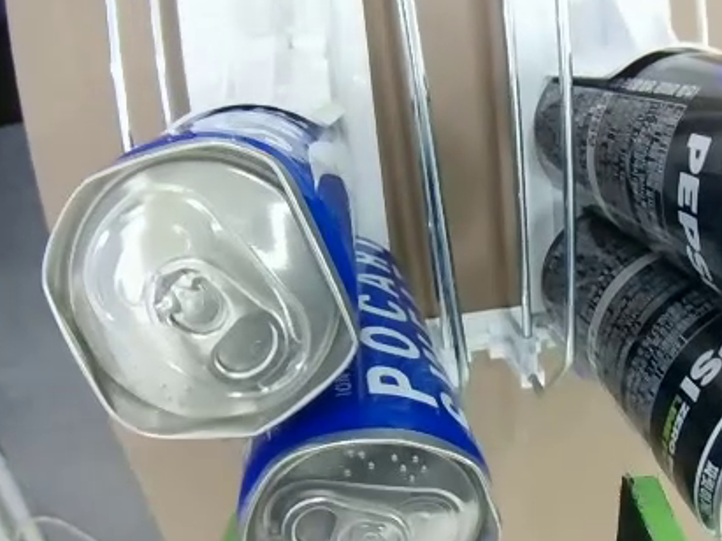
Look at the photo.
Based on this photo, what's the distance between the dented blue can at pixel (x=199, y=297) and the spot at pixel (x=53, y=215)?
The direct distance between the dented blue can at pixel (x=199, y=297) and the spot at pixel (x=53, y=215) works out to 177 millimeters.
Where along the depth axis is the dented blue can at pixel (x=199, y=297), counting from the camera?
From the look of it, the dented blue can at pixel (x=199, y=297) is 95 millimeters from the camera.
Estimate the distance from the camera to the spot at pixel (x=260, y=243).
Relative to the camera, the spot at pixel (x=260, y=243) sits at a depth of 94 millimeters.
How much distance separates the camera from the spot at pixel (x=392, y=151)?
Looking through the camera, the spot at pixel (x=392, y=151) is about 235 millimeters away.
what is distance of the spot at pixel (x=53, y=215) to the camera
The spot at pixel (x=53, y=215) appears at a camera distance of 238 millimeters.
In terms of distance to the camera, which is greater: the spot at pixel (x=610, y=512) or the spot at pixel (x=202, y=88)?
Between the spot at pixel (x=610, y=512) and the spot at pixel (x=202, y=88), the one lying at greater depth is the spot at pixel (x=610, y=512).
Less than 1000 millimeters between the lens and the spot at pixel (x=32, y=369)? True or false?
False
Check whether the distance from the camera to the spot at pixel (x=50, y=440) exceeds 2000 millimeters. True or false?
False
